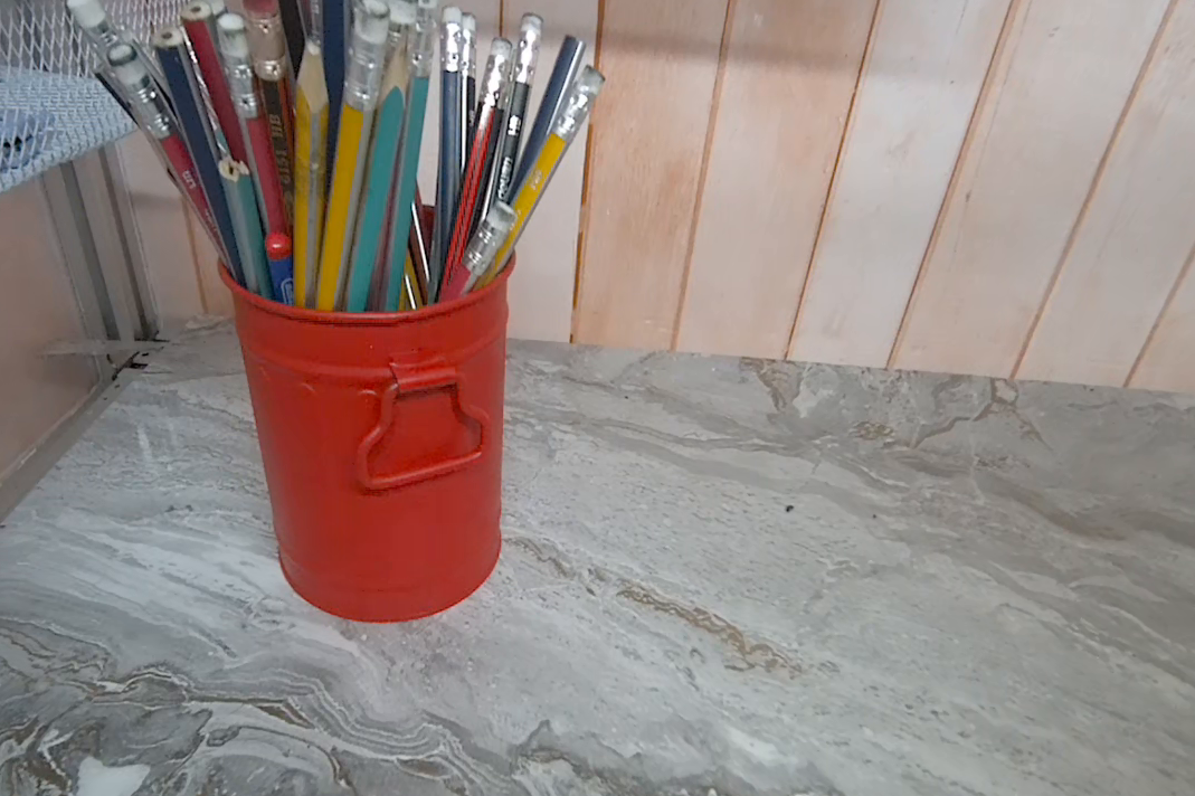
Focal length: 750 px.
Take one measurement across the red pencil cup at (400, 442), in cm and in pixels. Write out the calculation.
True span: about 8.1 cm
Opposite edges: (261, 447), (502, 440)
Span in pixels = sqrt((502 - 261)^2 + (447 - 440)^2) = 241 px
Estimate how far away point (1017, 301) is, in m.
0.453
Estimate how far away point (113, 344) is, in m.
0.441
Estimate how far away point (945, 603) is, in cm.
29.9
